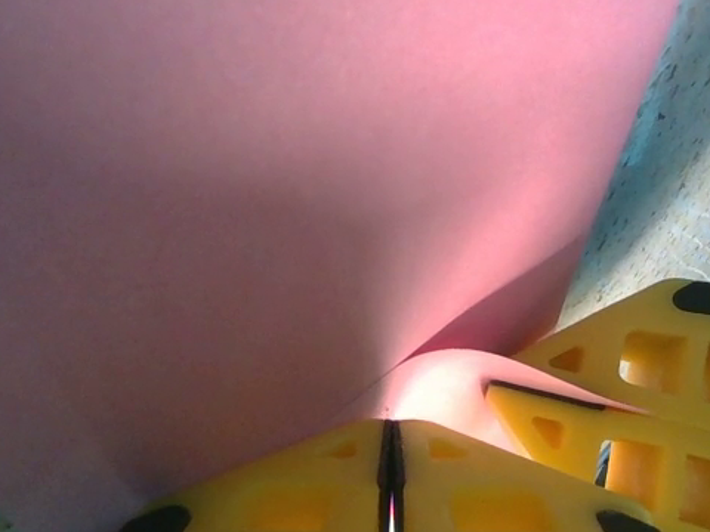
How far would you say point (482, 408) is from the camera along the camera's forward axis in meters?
0.123

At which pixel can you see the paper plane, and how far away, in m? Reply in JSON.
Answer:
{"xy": [278, 148], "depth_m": 0.052}

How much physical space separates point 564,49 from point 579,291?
74 millimetres

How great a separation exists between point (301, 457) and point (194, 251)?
0.036 m

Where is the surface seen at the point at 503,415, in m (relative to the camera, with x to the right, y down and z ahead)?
(0.029, 0.029, 0.111)

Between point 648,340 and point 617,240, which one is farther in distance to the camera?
point 617,240

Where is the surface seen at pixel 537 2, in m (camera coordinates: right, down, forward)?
(0.022, -0.031, 0.066)

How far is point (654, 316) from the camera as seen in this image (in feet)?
0.336

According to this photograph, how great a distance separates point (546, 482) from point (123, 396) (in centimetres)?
4.8

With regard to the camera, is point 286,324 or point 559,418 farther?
point 559,418

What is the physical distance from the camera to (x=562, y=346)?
10.8cm

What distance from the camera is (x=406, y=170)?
0.066 m

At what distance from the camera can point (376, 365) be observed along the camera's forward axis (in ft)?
0.282

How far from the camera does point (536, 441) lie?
0.105 m

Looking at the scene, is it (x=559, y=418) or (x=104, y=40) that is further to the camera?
(x=559, y=418)

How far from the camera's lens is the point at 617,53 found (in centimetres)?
8.5

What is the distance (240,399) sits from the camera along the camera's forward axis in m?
0.068
